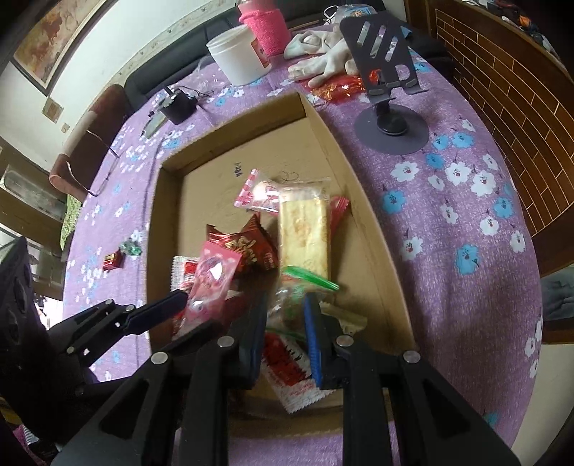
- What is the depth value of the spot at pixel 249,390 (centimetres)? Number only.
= 15
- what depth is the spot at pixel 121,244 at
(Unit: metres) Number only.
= 0.28
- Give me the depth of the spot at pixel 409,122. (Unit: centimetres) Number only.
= 19
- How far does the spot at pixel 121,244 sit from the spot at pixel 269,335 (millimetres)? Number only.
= 294
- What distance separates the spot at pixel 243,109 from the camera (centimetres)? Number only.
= 29
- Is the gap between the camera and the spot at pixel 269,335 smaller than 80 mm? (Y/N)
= N
